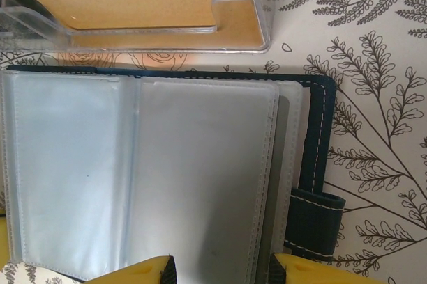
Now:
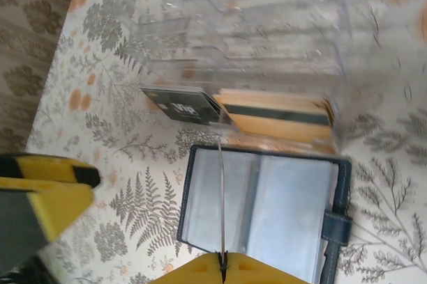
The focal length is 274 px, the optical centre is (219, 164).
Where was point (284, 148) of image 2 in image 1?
[162, 55]
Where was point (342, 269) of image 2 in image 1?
hidden
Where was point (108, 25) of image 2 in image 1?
out of view
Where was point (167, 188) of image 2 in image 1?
out of view
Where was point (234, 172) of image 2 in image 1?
[73, 119]
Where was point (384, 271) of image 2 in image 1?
[377, 258]
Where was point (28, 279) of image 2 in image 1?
out of view
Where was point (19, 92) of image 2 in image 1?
out of view
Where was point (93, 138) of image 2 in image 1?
out of view
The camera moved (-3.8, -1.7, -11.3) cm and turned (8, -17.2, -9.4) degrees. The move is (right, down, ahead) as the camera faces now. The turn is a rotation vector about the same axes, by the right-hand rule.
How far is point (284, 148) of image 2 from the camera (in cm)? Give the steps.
Same point in image 1: (162, 55)
Lens distortion: small
With the camera's turn undone = (162, 55) rotated by (-8, 17.2, 9.4) degrees = (260, 97)
Shift in y = 97 - 148 = -51 px
Pixels from centre = 97 - 164 = -67 px
Depth = (focal length * move down - pixels from centre * move ahead) / shift = (274 * (-1.7) - (-67) * (-11.3)) / (-51) = (-465.8 - 757.1) / (-51) = -1222.9 / (-51) = 24.0 cm
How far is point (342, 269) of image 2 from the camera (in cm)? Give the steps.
Same point in image 1: hidden, so can't triangulate
Depth ~ 19.8 cm
